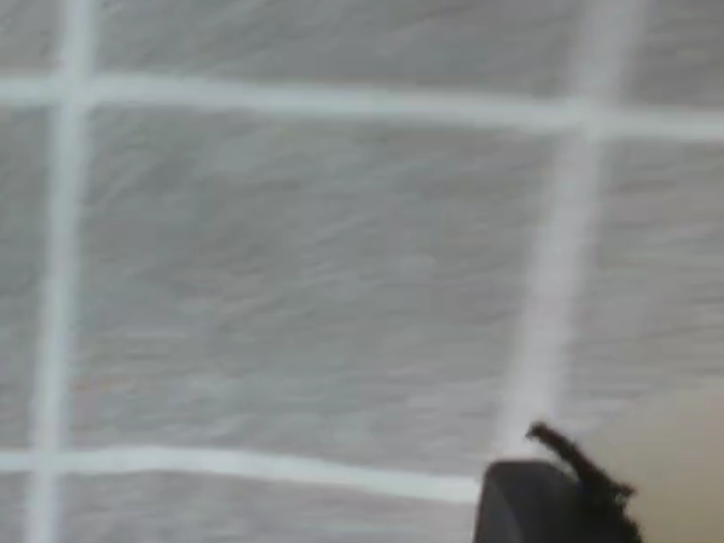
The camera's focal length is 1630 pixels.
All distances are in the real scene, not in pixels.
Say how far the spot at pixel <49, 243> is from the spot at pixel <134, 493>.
roughly 2.9 cm
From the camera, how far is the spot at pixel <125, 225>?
roughly 15.5 cm
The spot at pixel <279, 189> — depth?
roughly 15.5 cm
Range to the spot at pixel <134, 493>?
roughly 16.8 cm
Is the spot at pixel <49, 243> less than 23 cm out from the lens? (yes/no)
yes
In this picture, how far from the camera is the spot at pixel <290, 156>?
roughly 15.3 cm
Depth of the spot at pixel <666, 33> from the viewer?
roughly 15.1 cm
